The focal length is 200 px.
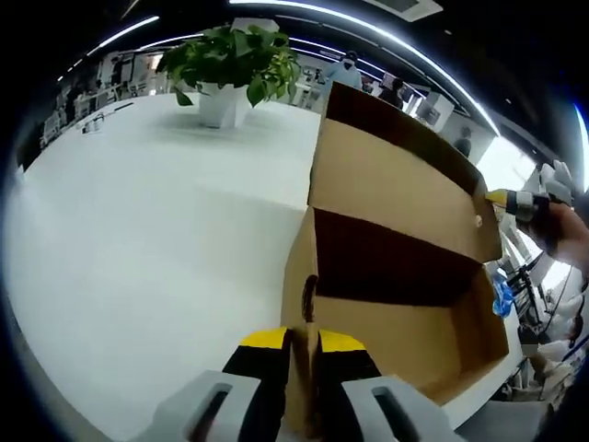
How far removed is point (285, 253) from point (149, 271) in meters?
0.160

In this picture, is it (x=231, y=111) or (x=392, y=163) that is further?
(x=231, y=111)

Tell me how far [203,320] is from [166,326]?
0.127 ft

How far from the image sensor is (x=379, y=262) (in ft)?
0.620

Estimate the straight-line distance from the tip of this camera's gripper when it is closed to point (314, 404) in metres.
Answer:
0.065

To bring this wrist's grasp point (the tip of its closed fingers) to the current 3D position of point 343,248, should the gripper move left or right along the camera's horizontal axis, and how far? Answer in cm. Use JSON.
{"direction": "right", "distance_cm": 3.9}

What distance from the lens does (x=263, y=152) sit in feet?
1.243

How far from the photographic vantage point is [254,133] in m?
0.440

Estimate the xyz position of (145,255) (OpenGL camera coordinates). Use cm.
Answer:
(-17.5, -1.8, -16.3)

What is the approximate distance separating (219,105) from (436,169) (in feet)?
1.552

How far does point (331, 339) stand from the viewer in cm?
9.1

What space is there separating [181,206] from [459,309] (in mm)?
436

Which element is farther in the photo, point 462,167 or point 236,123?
point 236,123

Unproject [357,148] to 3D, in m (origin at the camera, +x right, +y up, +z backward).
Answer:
(0.058, 0.097, -0.186)

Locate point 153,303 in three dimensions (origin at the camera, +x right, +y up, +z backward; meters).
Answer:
(-0.144, -0.061, -0.137)

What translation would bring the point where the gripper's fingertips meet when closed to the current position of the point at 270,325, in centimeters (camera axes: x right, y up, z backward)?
(-2.9, -3.0, -4.3)

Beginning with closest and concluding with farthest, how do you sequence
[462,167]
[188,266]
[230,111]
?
[188,266], [462,167], [230,111]

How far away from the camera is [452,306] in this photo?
23.0cm

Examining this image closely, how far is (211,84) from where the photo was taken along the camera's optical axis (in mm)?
291

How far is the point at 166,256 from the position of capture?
172 millimetres

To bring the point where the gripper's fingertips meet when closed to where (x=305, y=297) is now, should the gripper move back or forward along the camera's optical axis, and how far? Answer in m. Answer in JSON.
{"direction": "back", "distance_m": 0.021}

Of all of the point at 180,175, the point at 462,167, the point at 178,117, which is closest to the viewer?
the point at 462,167

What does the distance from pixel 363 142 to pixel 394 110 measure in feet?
0.210

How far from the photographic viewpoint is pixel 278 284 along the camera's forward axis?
0.653ft

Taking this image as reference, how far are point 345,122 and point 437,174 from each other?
0.479 feet

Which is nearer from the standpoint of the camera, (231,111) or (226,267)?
(226,267)

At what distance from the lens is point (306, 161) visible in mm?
407
